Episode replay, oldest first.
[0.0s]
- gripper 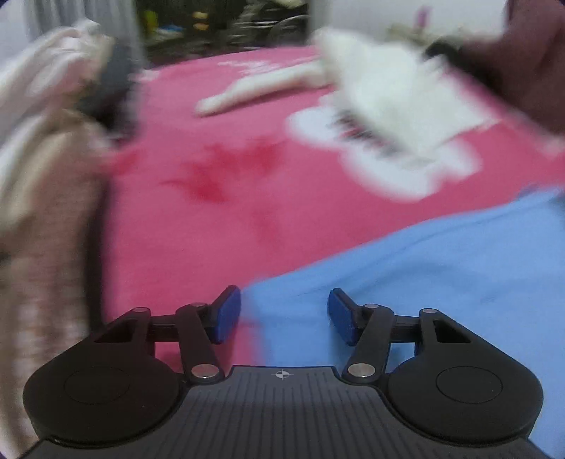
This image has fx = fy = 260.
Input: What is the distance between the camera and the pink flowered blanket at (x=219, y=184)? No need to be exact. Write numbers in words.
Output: twenty-three centimetres
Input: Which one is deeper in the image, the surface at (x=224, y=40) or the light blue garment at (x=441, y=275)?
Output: the surface at (x=224, y=40)
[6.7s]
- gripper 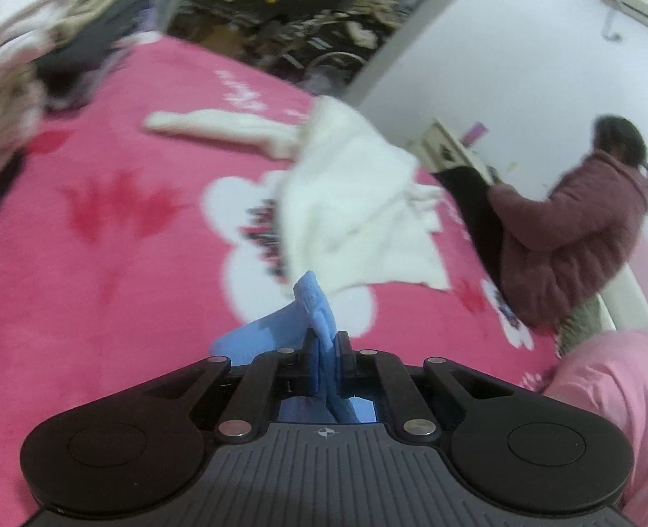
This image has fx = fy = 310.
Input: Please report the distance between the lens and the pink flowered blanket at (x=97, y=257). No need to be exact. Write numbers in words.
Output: eighteen centimetres
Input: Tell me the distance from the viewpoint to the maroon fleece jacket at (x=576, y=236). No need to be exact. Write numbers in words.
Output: fifty-five centimetres
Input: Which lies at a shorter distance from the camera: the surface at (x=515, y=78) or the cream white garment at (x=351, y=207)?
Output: the cream white garment at (x=351, y=207)
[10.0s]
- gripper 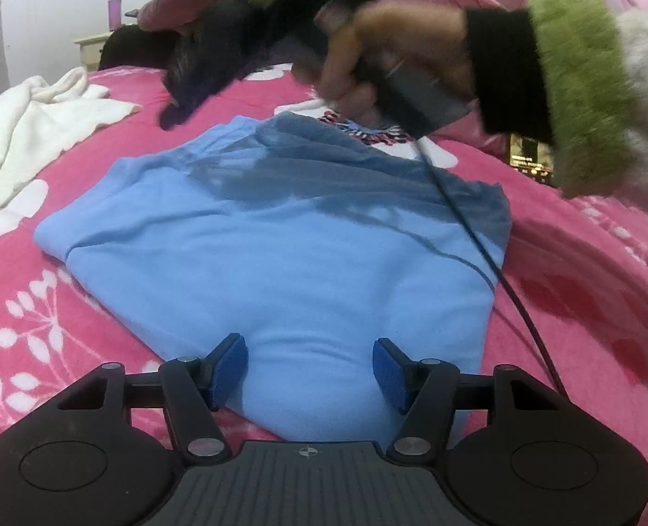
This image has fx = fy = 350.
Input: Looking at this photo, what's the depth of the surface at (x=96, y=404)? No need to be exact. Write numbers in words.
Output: seven centimetres
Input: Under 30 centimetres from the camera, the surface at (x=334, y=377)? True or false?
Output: true
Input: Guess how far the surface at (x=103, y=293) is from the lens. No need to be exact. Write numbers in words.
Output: fifteen centimetres
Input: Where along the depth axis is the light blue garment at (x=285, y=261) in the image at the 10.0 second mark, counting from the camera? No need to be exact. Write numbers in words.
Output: nineteen centimetres
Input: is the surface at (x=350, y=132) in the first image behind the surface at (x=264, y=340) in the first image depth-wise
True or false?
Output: true
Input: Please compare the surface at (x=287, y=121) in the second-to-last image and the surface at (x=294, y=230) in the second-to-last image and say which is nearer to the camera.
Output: the surface at (x=294, y=230) in the second-to-last image
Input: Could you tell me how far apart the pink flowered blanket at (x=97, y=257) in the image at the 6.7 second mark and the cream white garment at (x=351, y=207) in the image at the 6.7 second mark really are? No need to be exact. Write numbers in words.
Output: twenty-eight centimetres
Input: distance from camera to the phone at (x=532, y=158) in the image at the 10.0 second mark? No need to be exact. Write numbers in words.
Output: thirty-five centimetres
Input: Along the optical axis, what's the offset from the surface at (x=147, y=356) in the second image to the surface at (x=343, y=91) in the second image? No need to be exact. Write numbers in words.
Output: one hundred sixty-one centimetres
